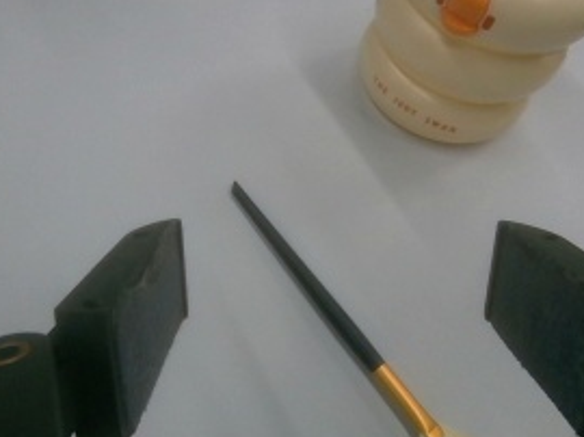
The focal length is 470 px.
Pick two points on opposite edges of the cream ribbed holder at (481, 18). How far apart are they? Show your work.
Physical span ≈ 10.1 cm
Edge pixels: (362, 49), (565, 49)
Apparent span = 565 − 362 = 203 px
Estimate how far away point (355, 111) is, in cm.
27.3
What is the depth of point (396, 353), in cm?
20.3
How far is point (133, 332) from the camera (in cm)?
7.3
